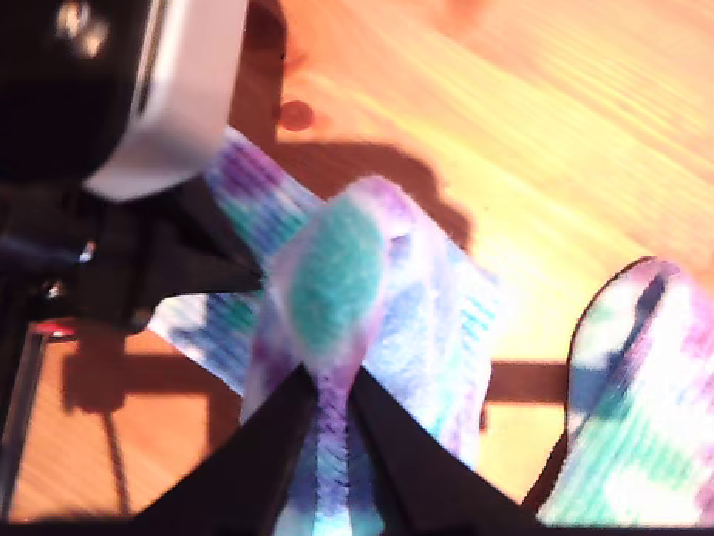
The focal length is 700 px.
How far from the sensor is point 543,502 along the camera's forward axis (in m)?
0.251

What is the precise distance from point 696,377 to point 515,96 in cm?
11.1

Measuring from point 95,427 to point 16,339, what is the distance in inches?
4.20

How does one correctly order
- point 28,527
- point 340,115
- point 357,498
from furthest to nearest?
point 340,115 > point 357,498 > point 28,527

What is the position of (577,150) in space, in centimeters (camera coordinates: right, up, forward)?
(7.8, 4.2, 25.3)

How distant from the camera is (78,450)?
26.1 centimetres

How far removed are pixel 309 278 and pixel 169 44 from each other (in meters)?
0.047

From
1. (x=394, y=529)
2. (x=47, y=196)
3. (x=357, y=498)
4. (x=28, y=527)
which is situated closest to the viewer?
(x=28, y=527)

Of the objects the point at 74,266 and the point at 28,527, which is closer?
the point at 28,527

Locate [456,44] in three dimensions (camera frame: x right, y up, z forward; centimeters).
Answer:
(3.6, 8.2, 25.6)

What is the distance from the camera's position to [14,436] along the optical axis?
163 mm

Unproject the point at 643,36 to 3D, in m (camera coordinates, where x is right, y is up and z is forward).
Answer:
(0.101, 0.082, 0.252)

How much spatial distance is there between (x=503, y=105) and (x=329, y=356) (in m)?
0.167

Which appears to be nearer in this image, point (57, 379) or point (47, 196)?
point (47, 196)

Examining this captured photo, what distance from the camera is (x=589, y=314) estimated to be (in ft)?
0.812

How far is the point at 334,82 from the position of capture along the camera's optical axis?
0.847ft

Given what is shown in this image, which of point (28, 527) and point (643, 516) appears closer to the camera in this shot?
point (28, 527)

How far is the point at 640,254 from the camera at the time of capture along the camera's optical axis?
251 millimetres

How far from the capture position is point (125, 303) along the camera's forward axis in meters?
0.169

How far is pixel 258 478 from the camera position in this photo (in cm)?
8.8

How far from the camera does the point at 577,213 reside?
252 mm

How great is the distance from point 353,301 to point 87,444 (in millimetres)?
184

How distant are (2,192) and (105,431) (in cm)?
14.0
